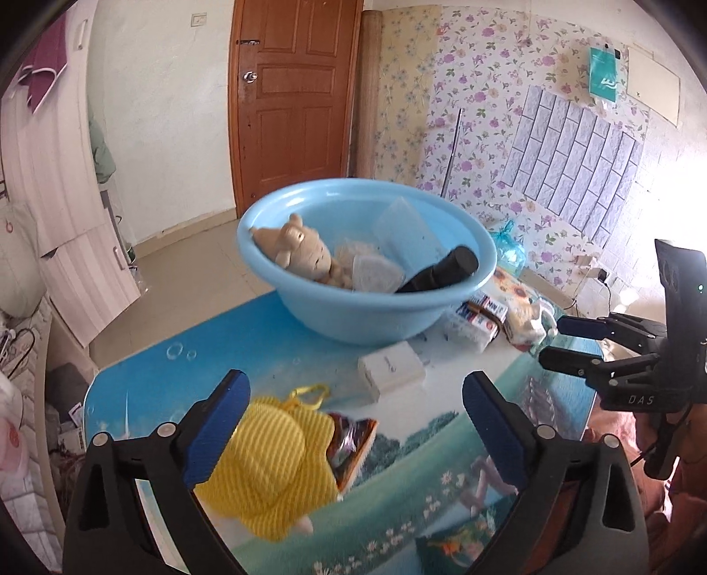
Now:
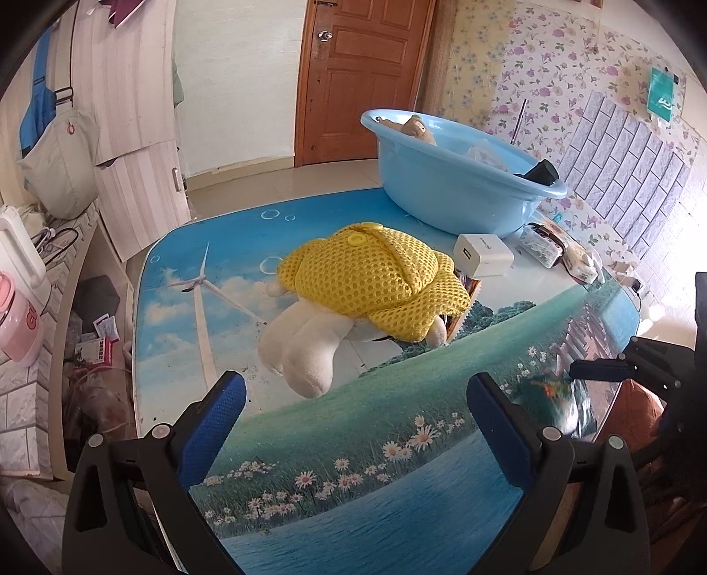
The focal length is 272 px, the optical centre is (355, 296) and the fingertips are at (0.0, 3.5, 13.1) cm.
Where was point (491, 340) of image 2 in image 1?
[394, 479]
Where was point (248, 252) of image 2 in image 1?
[159, 406]
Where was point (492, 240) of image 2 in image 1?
[400, 354]
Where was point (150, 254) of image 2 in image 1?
[86, 400]
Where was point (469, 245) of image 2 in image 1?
[369, 372]
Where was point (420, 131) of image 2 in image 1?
[295, 242]
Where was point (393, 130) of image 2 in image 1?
[261, 253]
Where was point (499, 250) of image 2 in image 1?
[406, 368]
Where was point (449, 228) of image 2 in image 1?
[355, 339]
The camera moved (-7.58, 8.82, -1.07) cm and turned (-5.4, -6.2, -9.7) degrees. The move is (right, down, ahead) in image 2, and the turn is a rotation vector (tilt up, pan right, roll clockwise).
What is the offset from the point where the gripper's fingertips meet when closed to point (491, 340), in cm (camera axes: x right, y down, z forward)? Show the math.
In image 1: (394, 479)
Lens distortion: too large to triangulate
Depth ~ 18.1 cm
Right of the camera ~ 10.1 cm
Down from the camera ~ 3.2 cm
From the fingertips = (right, down, depth) - fingertips = (10.1, 3.2, 18.1) - (0.0, 3.5, 13.1) = (10.1, -0.3, 5.0) cm
Between the fingers? no
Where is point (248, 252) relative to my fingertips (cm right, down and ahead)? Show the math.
In image 1: (159, 406)
Lens distortion: too large to triangulate
Depth ~ 21.8 cm
Right of the camera ~ -9.1 cm
Down from the camera ~ -3.7 cm
From the fingertips = (right, down, depth) - fingertips = (-9.1, -3.7, 21.8) - (0.0, 3.5, 13.1) = (-9.1, -7.2, 8.7) cm
Between the fingers? no
